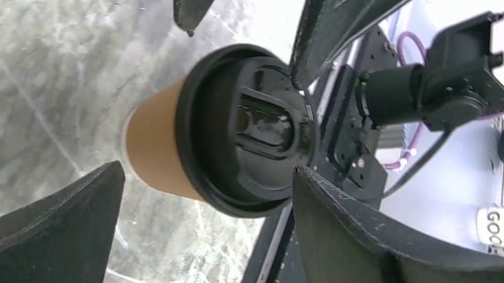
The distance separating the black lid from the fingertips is 3.8 centimetres.
